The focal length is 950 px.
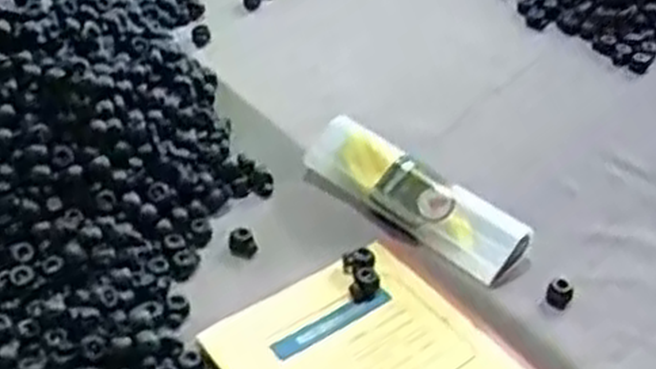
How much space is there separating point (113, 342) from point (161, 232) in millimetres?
103

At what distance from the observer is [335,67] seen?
77.3 centimetres

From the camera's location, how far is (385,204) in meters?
0.609

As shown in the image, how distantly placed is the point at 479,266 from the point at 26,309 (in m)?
0.265

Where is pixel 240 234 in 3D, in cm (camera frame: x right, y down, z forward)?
(-5.5, 3.1, 60.0)

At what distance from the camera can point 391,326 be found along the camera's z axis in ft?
1.800

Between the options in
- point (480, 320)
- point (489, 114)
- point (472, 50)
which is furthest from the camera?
point (472, 50)

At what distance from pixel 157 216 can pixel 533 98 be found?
12.59 inches

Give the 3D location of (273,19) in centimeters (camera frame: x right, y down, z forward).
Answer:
(-4.7, -14.1, 80.8)

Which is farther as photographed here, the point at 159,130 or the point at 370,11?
the point at 370,11

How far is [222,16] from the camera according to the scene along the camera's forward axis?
2.616ft

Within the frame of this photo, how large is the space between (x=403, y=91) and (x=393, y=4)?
12.5cm

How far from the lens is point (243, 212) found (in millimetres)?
630

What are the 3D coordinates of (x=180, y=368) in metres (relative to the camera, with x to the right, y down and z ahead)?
(-0.079, 0.099, 0.516)

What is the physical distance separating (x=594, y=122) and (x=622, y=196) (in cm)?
8.5

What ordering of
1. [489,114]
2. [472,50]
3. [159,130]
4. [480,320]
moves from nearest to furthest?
[480,320] → [159,130] → [489,114] → [472,50]

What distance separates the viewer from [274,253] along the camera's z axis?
0.598 meters

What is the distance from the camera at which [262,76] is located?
751 millimetres

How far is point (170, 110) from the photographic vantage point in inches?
25.66

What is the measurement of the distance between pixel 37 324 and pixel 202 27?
1.044 ft

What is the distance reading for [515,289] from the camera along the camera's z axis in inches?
22.65
